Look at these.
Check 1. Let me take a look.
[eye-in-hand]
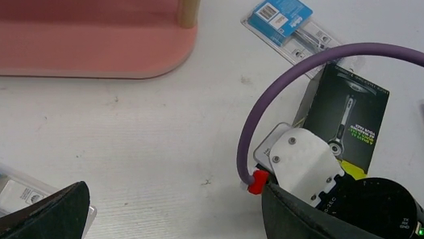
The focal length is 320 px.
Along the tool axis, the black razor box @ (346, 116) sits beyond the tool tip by 8.7 inches.
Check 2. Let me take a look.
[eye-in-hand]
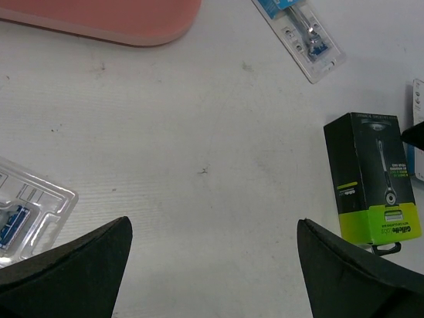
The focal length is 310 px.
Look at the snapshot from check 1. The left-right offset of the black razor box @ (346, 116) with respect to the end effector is 8.3 inches to the right.
